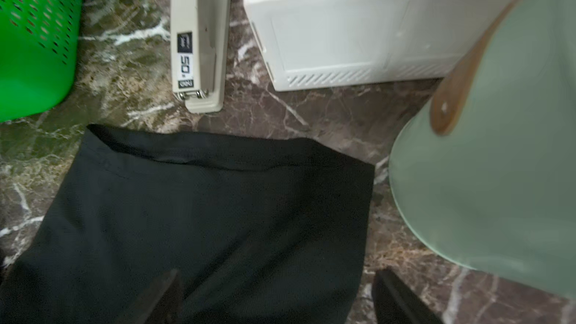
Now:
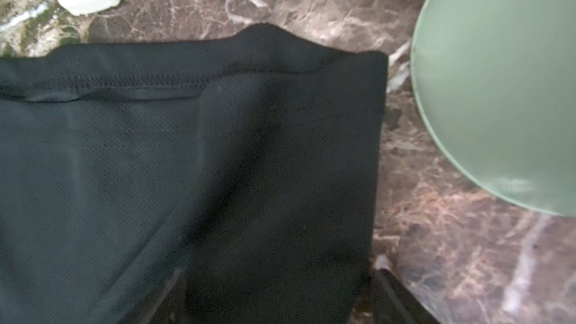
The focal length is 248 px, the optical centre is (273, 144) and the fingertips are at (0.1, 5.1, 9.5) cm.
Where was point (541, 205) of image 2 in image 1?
[463, 262]
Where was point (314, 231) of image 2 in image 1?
[327, 263]
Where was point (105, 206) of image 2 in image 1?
[195, 232]
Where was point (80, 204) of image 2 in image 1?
[179, 229]
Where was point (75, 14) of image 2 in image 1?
[191, 112]
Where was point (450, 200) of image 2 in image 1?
[410, 253]
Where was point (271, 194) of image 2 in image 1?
[303, 238]
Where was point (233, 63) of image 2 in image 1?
[287, 155]
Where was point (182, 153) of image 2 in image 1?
[250, 204]
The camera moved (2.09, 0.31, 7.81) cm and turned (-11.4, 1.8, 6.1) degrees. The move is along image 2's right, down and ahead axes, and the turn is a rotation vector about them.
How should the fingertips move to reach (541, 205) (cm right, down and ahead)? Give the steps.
In image 1: (463, 262)
Lens distortion: small
With the camera's turn undone = (463, 262) rotated by (11.4, -1.8, -6.1) degrees = (448, 186)
Parallax in x = 448 − 541 = -93 px
Pixels from centre = 448 − 273 = 175 px
Depth = (focal length × move right − pixels from centre × move ahead) ÷ parallax = (248 × 2.09 − 175 × 7.81) ÷ (-93) = (518.32 − 1366.75) ÷ (-93) = -848.43 ÷ (-93) = 9.1 cm
Right of the camera ≈ 9.9 cm
Down from the camera ≈ 2.1 cm
Offset = (right, down, depth) − fingertips = (9.9, 2.1, 9.1) − (0.1, 5.1, 9.5) = (9.8, -3.0, -0.4) cm
Between the fingers? no
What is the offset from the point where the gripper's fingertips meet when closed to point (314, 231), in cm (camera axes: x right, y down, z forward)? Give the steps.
In image 1: (327, 263)
Lens distortion: small, but non-square pixels can throw off triangulation
Estimated depth ≈ 10.2 cm
Right of the camera ≈ 1.7 cm
Down from the camera ≈ 3.3 cm
Offset = (right, down, depth) − fingertips = (1.7, 3.3, 10.2) − (0.1, 5.1, 9.5) = (1.6, -1.8, 0.7) cm
Between the fingers? maybe
